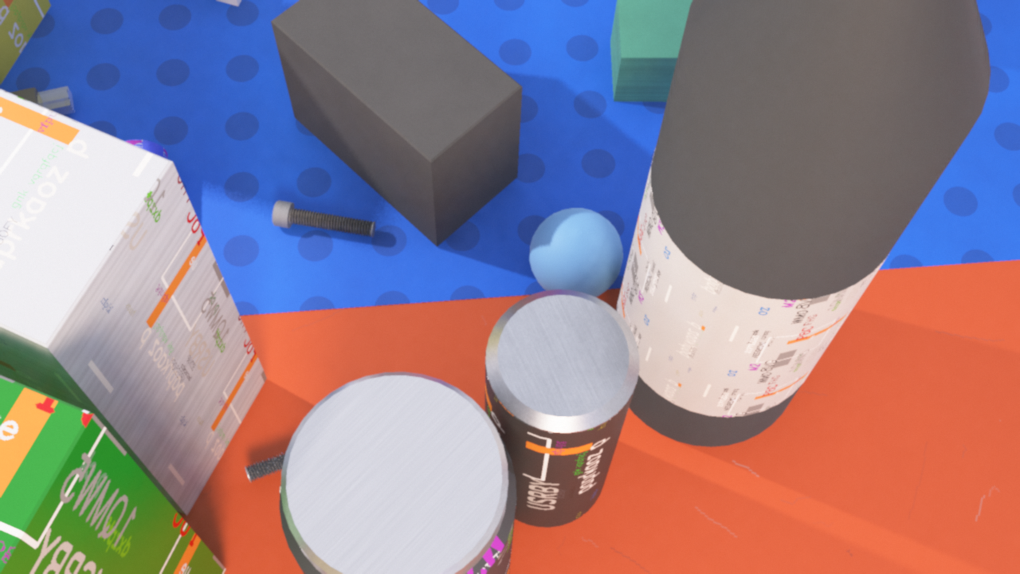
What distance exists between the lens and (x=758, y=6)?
1.059 ft

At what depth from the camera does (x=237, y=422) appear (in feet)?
1.755

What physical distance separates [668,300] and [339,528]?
146 mm

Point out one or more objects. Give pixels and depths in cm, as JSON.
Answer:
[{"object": "jar", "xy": [398, 482], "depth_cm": 38.0}, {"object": "block", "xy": [646, 48], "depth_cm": 58.8}]

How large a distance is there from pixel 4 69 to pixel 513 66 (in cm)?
25.7

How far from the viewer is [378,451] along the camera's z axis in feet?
1.262

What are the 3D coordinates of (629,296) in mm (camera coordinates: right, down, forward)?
(48, 4, 483)

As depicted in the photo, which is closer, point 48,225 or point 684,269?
point 48,225

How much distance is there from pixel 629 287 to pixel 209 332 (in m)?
0.164

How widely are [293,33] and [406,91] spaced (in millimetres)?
59

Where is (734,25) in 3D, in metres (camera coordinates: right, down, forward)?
(0.061, -0.071, 0.330)

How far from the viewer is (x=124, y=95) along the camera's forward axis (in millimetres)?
614

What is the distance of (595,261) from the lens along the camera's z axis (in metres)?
0.537

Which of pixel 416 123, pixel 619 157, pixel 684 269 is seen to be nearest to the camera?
pixel 684 269

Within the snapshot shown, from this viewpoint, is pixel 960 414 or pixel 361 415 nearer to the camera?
pixel 361 415

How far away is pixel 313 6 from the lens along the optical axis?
0.544 meters

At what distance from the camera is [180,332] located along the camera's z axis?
1.439 feet

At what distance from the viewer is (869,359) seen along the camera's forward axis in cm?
56.1
